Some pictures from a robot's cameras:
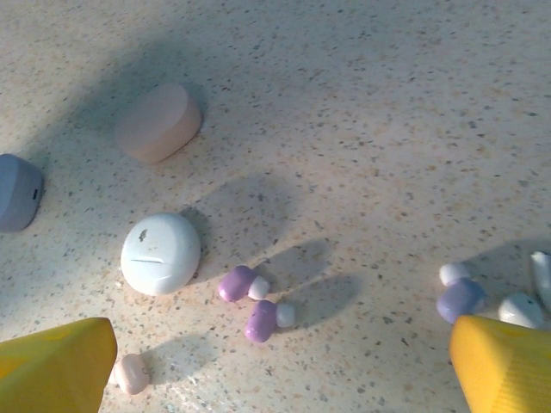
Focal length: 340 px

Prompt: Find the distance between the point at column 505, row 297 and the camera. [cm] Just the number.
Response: 15.2

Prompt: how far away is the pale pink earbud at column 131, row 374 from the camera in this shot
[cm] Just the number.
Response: 18.1

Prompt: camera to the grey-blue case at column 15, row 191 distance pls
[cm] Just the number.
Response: 24.0

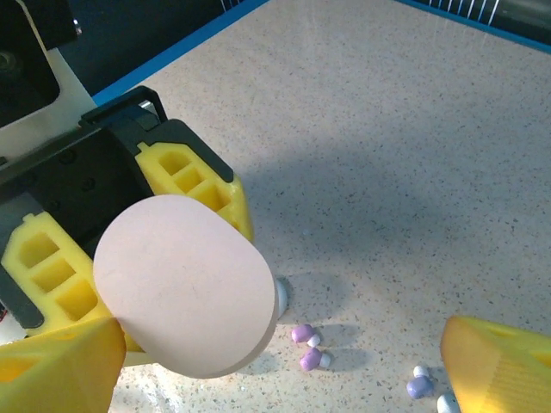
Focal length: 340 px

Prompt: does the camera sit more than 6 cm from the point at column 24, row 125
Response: Yes

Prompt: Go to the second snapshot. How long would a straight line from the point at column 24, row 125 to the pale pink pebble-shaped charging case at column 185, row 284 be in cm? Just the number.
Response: 10.0

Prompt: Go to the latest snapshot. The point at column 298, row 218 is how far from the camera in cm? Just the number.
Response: 40.3

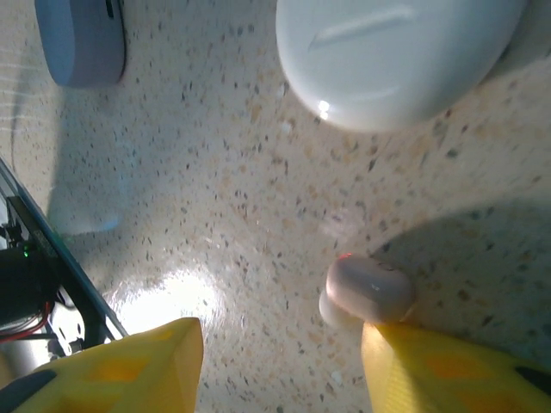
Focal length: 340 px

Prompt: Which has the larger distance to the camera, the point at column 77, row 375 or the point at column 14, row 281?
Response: point at column 14, row 281

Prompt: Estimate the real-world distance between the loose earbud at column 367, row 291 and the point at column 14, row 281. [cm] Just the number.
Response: 29.2

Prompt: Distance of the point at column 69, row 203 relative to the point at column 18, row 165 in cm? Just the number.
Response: 13.4

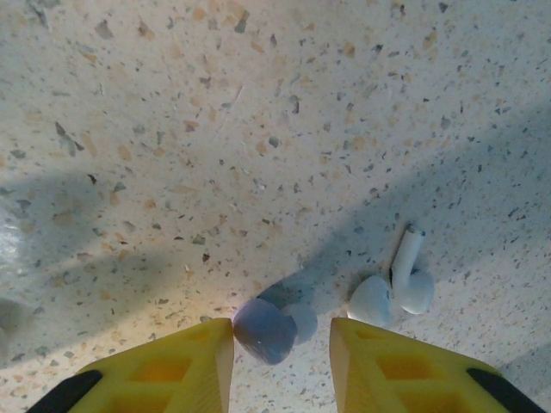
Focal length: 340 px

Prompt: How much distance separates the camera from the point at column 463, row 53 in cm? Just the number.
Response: 9.8

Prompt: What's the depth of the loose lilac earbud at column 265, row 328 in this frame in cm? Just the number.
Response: 9.2

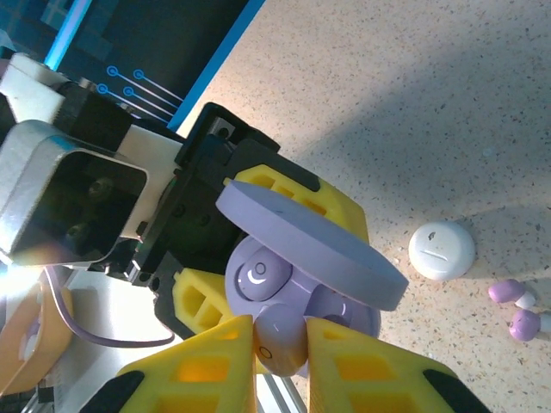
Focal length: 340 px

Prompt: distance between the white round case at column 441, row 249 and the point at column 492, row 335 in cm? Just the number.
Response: 7.1

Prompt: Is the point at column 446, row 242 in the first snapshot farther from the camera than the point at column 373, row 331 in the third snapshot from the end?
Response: Yes

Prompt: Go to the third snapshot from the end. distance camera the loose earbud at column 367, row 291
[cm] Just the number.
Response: 8.2

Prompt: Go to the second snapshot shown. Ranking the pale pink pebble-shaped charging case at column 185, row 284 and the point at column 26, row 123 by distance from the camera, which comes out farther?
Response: point at column 26, row 123

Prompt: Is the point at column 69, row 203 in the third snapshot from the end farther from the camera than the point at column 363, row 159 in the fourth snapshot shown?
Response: Yes

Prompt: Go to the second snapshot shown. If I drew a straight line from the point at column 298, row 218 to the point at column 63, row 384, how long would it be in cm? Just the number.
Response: 34.2

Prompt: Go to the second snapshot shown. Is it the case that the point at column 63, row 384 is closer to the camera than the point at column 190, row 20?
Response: Yes

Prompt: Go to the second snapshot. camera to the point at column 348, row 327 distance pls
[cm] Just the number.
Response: 32.7

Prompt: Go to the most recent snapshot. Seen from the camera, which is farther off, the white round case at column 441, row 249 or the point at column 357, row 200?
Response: point at column 357, row 200

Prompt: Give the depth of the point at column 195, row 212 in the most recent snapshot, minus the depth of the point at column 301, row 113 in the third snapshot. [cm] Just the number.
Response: 5.7

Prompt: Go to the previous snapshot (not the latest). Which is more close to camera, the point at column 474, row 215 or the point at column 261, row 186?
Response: point at column 261, row 186

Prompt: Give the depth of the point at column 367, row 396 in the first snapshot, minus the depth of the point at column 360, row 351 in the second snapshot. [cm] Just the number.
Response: -15.8

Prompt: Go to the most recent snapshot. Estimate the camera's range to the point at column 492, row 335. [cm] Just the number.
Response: 24.7

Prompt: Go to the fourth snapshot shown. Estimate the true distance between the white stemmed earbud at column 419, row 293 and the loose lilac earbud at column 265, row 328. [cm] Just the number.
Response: 5.8

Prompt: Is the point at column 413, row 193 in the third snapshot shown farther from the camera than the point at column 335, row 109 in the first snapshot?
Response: No

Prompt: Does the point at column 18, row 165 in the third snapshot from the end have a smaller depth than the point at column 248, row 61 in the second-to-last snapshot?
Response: No

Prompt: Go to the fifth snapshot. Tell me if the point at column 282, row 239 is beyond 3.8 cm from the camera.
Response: Yes

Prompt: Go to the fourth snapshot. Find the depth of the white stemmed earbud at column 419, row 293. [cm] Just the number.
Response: 11.7

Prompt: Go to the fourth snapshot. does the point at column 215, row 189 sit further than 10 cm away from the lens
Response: No

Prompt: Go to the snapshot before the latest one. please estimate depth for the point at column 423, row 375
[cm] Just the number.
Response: 6.9

